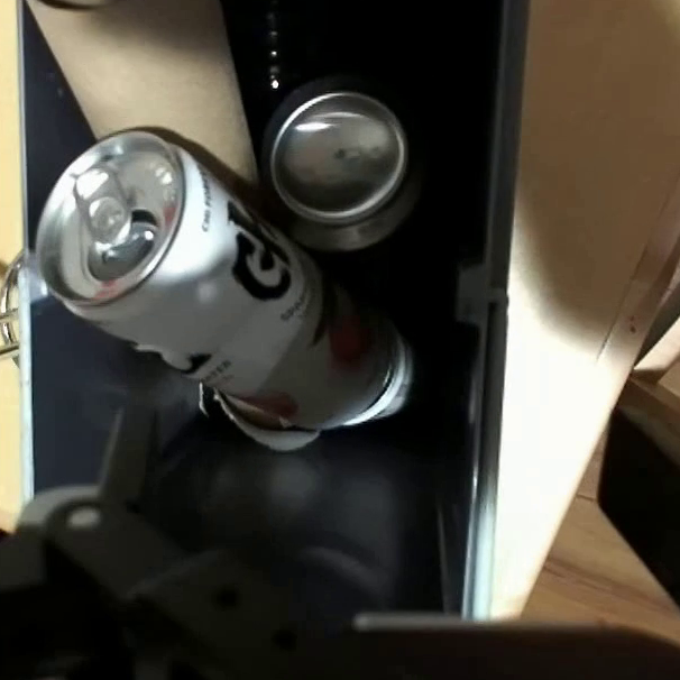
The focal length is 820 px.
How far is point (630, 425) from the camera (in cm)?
15.0
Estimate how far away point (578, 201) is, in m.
0.54
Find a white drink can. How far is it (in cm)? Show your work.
Position in the image: (229, 286)
Endpoints: (177, 370), (274, 229)
Apparent span = sqrt((274 - 177)^2 + (370 - 229)^2) = 171 px
Real span: about 5.6 cm
Depth = focal length * real span / apparent span = 820 * 5.6 / 171 = 26.9 cm
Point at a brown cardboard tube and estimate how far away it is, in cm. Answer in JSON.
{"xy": [173, 62], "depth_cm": 23.6}
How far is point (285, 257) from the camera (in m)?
0.28
